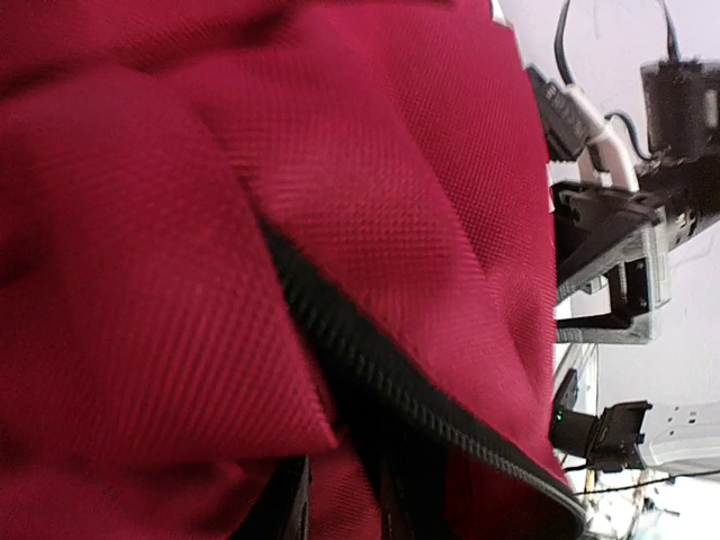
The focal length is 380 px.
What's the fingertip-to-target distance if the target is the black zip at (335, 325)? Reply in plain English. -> Straight-line range from the fingertips to the black zip at (335, 325): 0.049 m.
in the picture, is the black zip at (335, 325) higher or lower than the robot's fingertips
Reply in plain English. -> The black zip at (335, 325) is higher in the picture.
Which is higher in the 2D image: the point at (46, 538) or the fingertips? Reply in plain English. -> The fingertips are higher in the 2D image.
